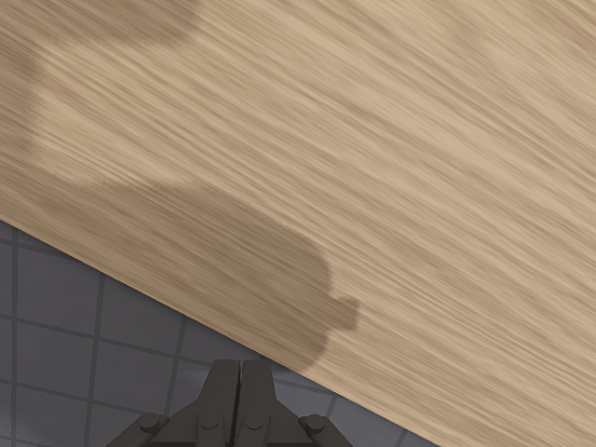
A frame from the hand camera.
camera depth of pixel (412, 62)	4.0 inches.
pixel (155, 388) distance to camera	5.4 inches.
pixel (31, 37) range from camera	3.8 inches.
